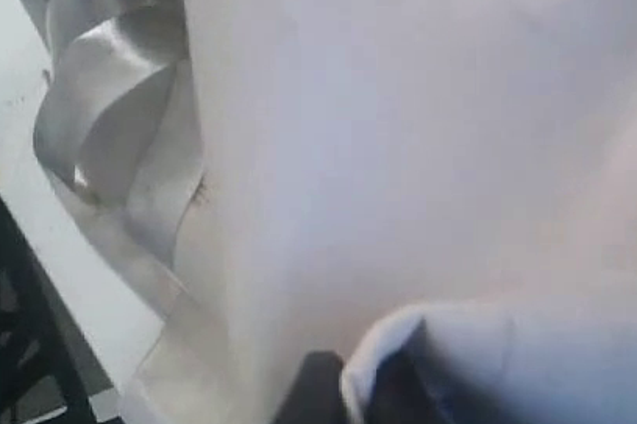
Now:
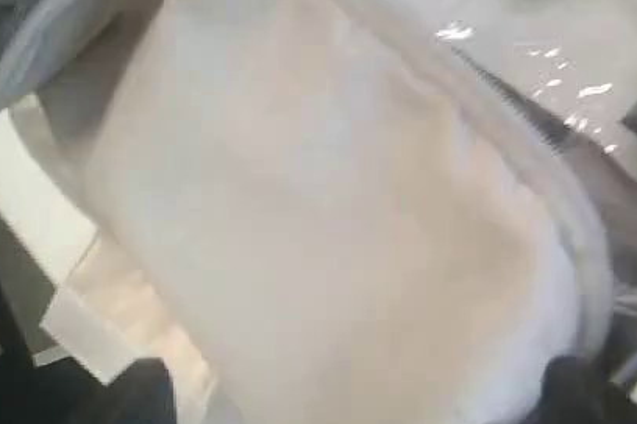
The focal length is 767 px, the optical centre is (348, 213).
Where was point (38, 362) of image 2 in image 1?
[98, 418]
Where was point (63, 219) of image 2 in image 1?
[126, 321]
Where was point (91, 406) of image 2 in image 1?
on the gripper
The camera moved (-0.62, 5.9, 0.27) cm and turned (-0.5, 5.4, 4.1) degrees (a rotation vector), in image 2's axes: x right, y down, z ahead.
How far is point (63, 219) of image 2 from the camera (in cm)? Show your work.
Same point in image 1: (126, 321)
Lens distortion: small
Corrected for the turn = (126, 321) rotated by (0.5, -5.4, -4.1) degrees = (54, 336)
Disparity in y = 336 - 219 = 117 px
Pixels from centre = 336 - 213 = 123 px
Depth = (focal length · move down - pixels from centre · move ahead) / disparity = (767 · 5.9 - 123 · 0.27) / 117 = (4525.3 - 33.21) / 117 = 4492.09 / 117 = 38.4 cm
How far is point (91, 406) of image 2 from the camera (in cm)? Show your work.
Same point in image 1: it moves with the camera, so can't triangulate
Depth by eye ≈ 10.0 cm
